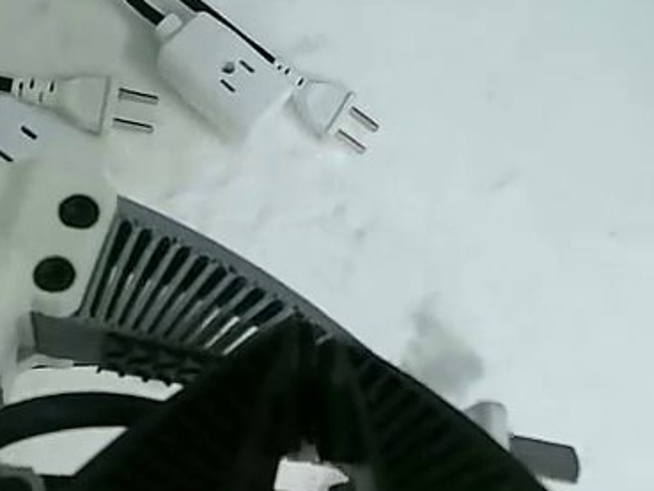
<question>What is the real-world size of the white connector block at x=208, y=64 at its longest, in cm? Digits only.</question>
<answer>4.7</answer>
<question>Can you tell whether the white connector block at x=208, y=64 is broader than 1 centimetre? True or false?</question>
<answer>True.</answer>
